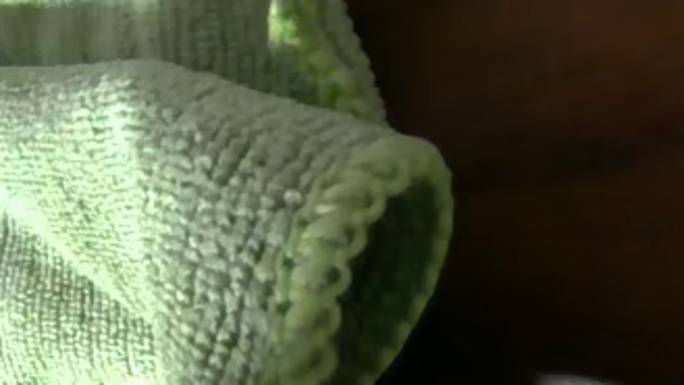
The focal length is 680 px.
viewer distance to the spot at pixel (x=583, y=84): 57 millimeters.
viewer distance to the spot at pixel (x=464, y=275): 71 millimeters.
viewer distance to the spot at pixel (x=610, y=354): 64 millimeters.
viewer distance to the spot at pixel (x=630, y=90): 55 millimeters.
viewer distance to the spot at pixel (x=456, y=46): 63 millimeters.
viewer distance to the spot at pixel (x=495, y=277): 69 millimeters.
